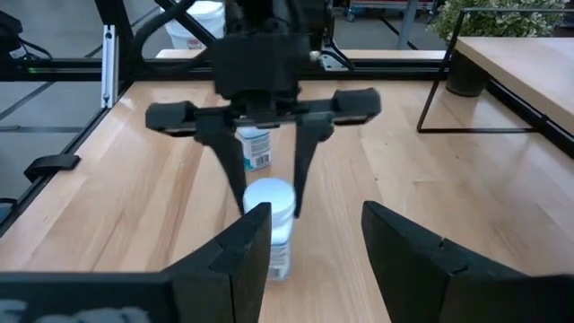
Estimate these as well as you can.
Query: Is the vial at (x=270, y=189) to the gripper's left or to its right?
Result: left
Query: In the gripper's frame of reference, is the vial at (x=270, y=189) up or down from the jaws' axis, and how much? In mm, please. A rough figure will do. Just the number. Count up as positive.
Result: -46
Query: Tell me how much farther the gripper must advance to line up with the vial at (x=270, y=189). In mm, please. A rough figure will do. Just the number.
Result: 115
